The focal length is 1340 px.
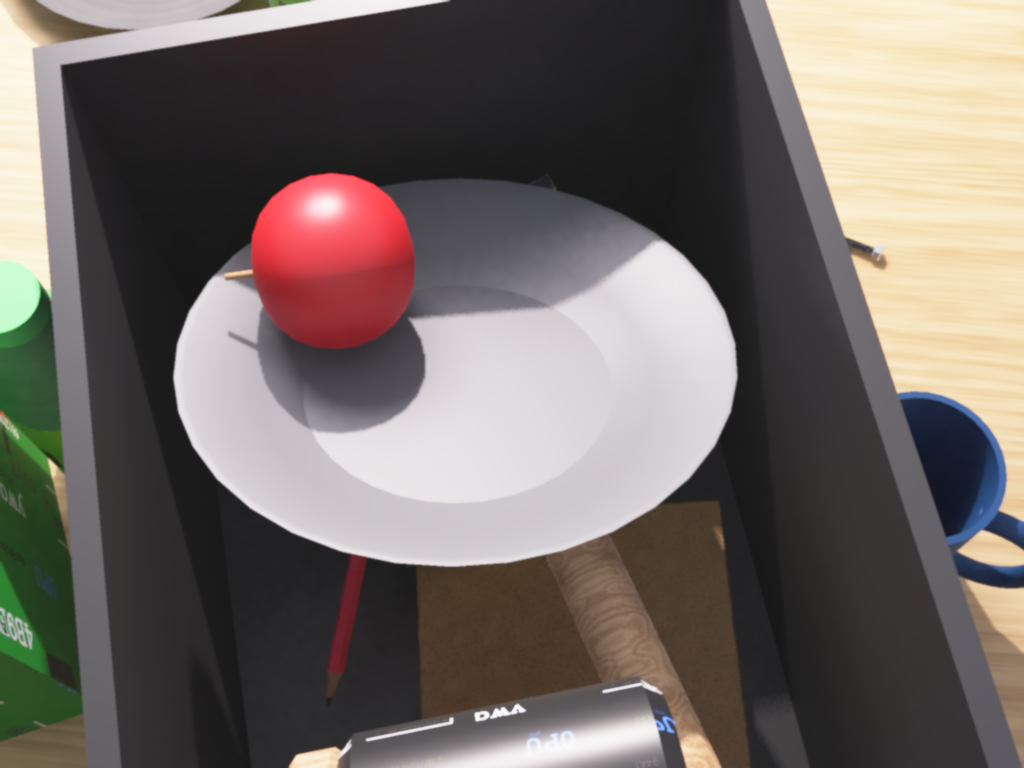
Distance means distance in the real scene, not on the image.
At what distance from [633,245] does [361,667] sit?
0.760 feet

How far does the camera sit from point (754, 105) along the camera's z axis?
1.592 ft

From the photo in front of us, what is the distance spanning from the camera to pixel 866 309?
0.43 metres

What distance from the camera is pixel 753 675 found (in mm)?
604

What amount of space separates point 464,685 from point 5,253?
341 millimetres

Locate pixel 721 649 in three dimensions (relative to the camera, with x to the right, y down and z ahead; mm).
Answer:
(86, 109, 548)

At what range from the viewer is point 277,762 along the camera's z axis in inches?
23.23

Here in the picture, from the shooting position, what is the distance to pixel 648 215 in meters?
0.66

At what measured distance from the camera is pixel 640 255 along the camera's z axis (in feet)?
1.71

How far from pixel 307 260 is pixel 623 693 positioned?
0.18m

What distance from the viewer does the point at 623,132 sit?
0.58 metres

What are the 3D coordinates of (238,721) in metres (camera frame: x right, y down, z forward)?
(-0.118, 0.146, 0.579)

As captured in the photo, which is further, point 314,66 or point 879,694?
point 314,66

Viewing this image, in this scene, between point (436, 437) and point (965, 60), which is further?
point (965, 60)

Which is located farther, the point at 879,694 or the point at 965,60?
the point at 965,60

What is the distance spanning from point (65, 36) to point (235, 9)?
9.5 cm

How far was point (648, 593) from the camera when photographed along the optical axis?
55.7 centimetres

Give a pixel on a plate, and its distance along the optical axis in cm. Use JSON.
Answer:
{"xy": [473, 388], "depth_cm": 49.1}
